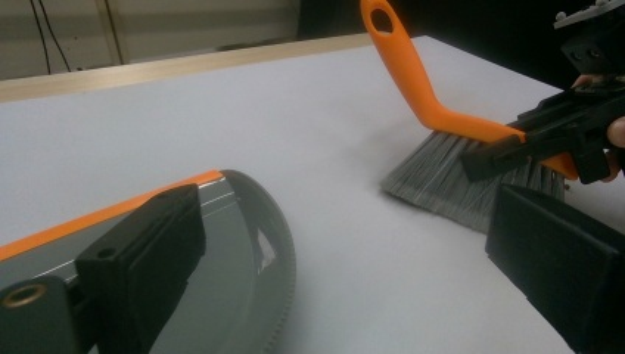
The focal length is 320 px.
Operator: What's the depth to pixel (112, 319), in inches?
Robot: The depth is 2.4 in.
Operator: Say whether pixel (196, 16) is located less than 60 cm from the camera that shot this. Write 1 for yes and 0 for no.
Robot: 0
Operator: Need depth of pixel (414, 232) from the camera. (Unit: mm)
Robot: Approximately 233 mm.
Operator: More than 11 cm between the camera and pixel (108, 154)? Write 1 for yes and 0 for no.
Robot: 1
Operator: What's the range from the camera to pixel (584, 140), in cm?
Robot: Roughly 19.8 cm.
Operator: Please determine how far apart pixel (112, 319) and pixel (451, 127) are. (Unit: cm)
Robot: Somewhere around 23.4 cm.
